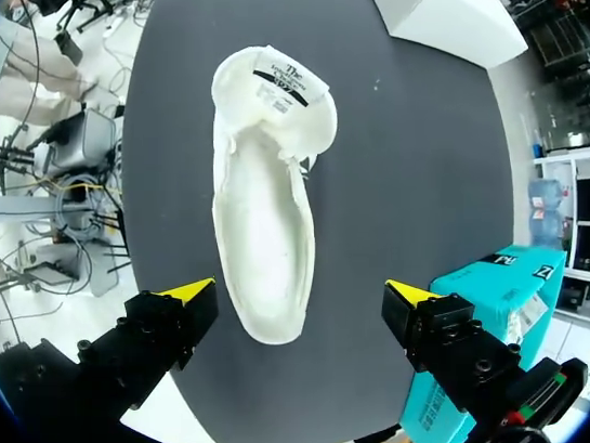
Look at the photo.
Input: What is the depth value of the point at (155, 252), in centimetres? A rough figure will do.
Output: 24 centimetres
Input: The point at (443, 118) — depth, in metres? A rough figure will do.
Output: 0.28 metres
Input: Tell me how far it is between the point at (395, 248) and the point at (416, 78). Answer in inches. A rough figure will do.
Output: 11 inches
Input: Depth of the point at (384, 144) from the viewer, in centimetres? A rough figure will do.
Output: 27 centimetres
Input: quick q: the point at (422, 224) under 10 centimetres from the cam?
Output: no
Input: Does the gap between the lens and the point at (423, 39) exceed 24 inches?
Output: no
